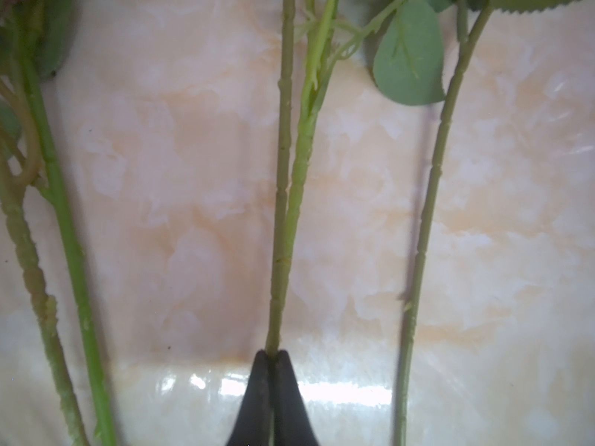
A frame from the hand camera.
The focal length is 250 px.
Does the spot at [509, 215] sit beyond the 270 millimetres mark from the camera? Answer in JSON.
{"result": false}
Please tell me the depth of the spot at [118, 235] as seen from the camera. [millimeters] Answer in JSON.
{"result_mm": 99}
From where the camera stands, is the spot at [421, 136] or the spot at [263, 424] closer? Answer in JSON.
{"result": "spot at [263, 424]"}
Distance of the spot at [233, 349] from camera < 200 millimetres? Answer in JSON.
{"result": true}
